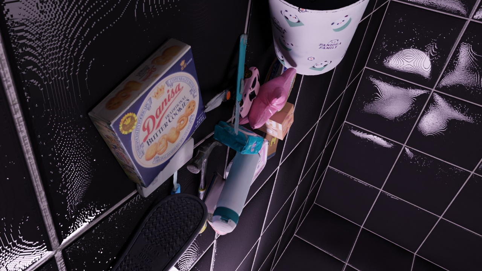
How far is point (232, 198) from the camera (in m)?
0.84
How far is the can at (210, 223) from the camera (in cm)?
104.1
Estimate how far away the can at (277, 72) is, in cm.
94.9
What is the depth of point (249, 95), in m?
0.77
